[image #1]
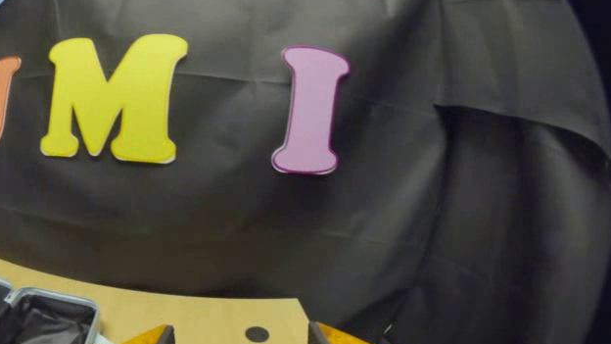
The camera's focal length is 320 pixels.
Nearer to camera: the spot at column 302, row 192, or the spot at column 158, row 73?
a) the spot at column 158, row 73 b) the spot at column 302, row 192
a) the spot at column 158, row 73
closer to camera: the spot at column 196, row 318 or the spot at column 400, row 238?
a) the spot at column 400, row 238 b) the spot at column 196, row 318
b) the spot at column 196, row 318
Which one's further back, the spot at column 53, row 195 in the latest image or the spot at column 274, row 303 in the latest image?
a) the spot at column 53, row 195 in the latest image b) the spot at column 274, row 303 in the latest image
b) the spot at column 274, row 303 in the latest image
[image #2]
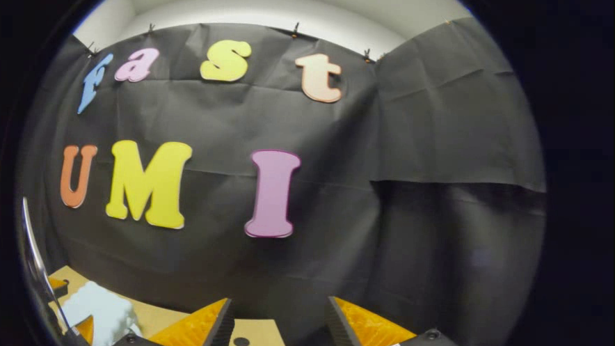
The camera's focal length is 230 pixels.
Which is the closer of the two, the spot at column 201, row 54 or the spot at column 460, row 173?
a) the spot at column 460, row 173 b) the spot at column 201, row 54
a) the spot at column 460, row 173
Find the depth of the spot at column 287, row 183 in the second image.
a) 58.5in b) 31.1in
b) 31.1in
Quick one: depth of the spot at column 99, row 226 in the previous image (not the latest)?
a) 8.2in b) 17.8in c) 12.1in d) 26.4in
d) 26.4in
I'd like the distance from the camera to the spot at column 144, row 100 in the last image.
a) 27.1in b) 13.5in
a) 27.1in
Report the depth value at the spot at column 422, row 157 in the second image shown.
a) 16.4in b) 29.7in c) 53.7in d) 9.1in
b) 29.7in
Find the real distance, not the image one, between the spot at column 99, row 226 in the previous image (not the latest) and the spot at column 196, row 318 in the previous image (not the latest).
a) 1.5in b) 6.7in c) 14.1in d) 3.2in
c) 14.1in
